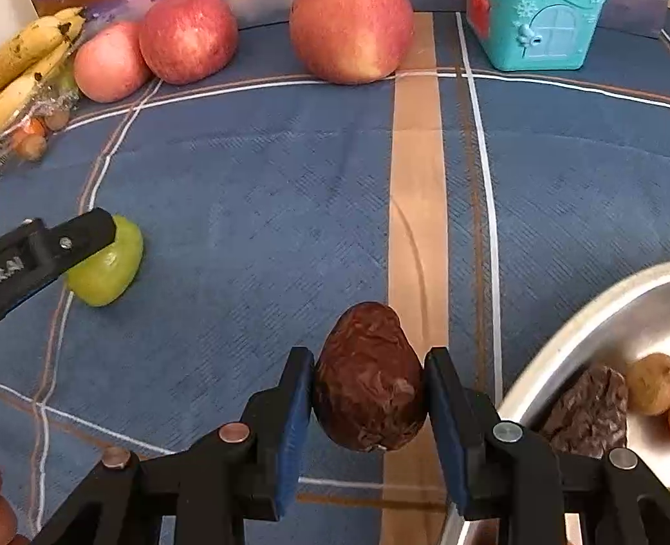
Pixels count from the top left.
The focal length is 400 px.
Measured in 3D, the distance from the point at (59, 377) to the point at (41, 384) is 1.9 cm.
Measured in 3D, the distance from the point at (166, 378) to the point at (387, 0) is 22.6 cm.
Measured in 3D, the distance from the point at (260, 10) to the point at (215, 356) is 26.6 cm.
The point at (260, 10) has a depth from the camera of 26.5 cm.
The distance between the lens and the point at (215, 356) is 17.1 cm.
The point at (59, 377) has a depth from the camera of 18.4 cm.
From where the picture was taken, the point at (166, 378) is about 17.2 cm away.
